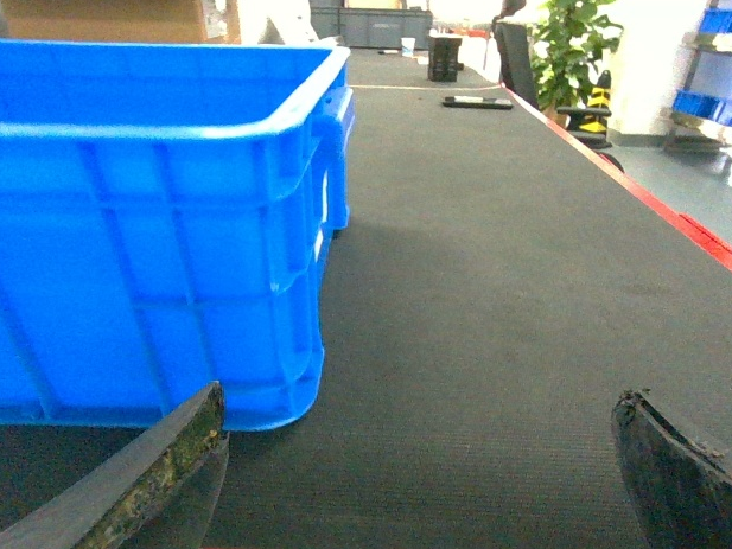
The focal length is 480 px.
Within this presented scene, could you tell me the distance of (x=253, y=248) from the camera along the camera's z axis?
0.695ft

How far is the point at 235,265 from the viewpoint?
0.705ft

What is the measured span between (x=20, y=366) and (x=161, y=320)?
3.35 inches

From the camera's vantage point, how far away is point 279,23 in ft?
5.964

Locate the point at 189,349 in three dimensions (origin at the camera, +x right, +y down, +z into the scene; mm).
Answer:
(-88, 38, 238)

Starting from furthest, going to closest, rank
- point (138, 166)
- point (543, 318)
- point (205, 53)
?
1. point (205, 53)
2. point (543, 318)
3. point (138, 166)

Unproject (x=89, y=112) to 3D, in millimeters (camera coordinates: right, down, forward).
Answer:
(-280, -165, 490)

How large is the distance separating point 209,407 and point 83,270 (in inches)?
6.14

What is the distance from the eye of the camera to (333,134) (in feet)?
0.943

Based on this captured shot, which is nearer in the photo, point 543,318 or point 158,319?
point 158,319

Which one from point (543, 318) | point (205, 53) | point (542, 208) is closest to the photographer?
point (543, 318)

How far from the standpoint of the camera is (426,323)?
36.5 cm

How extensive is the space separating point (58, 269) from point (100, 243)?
2.6 centimetres

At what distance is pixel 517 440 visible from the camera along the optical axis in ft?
0.880

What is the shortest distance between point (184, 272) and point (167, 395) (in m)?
0.083

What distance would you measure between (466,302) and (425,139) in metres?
0.582

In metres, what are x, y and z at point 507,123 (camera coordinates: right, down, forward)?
(0.307, -0.328, 1.030)

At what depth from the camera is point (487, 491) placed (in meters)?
0.246

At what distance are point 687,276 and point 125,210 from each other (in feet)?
1.512

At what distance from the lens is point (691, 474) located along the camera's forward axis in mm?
76

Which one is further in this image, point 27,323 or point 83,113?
point 83,113

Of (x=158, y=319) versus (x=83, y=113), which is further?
(x=83, y=113)

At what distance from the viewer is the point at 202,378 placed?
25.0 centimetres
